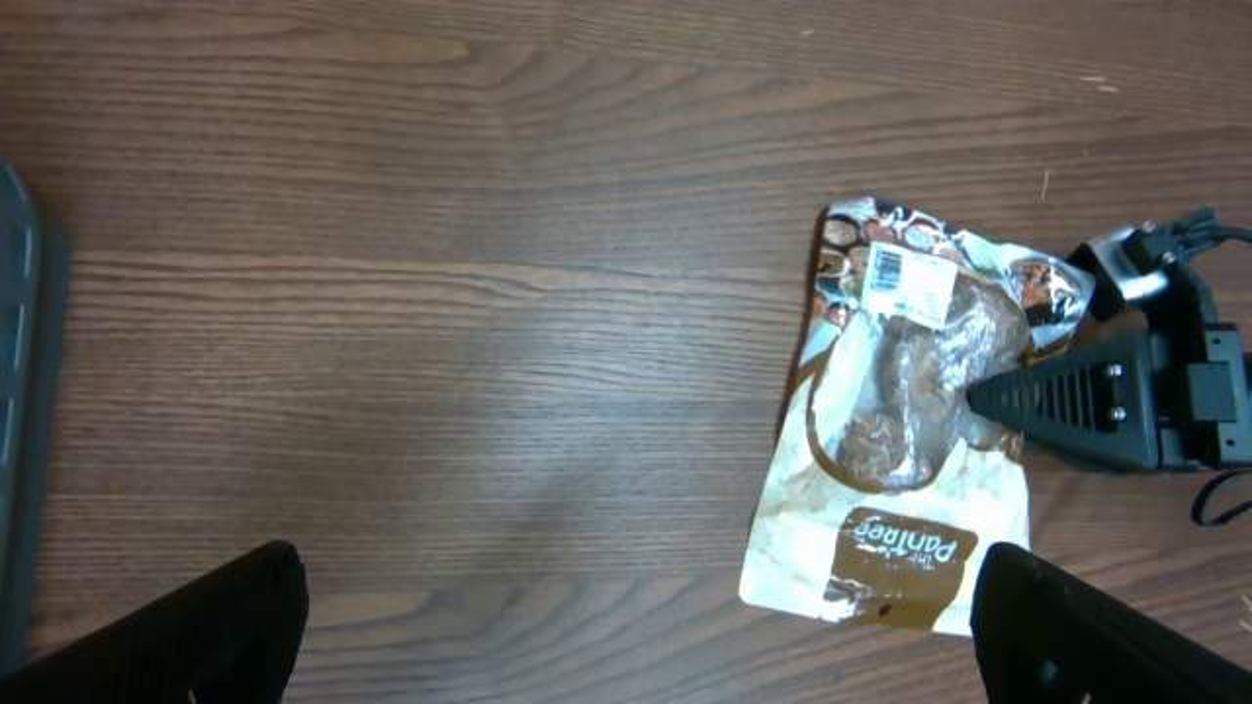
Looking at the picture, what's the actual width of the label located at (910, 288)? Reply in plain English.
I'd estimate 0.051 meters.
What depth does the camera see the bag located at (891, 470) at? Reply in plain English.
Somewhere near 0.346 meters.
